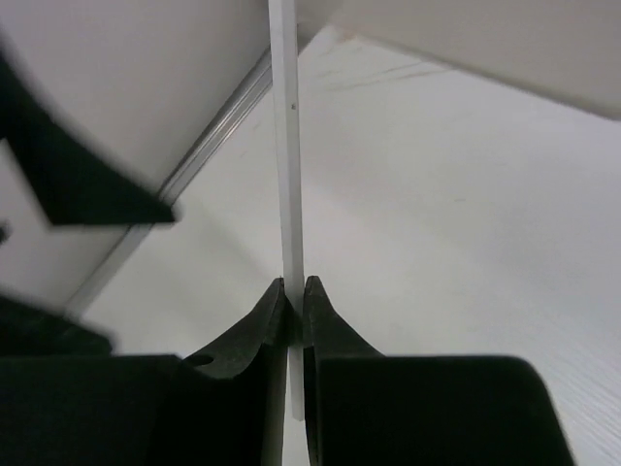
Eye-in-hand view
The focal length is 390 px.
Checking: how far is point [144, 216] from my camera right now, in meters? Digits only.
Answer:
0.205
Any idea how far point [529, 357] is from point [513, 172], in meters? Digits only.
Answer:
0.173
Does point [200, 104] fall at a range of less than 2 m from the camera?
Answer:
yes
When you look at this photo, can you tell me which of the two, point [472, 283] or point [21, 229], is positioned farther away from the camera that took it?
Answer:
point [21, 229]
